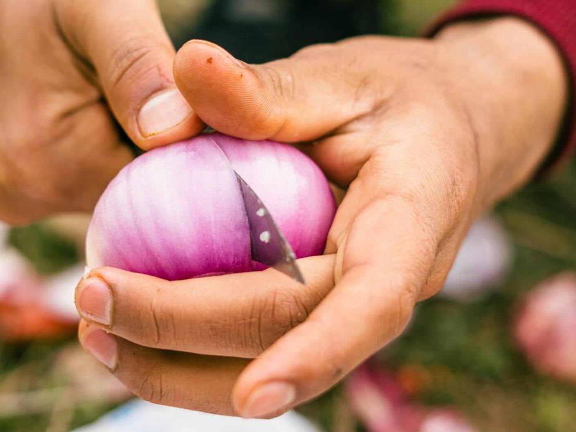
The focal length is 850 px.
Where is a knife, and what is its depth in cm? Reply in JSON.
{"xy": [267, 236], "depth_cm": 25.2}
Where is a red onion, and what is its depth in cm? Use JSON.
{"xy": [205, 207], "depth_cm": 26.5}
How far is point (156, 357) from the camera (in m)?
0.294
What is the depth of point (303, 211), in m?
0.276
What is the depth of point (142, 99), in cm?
31.6
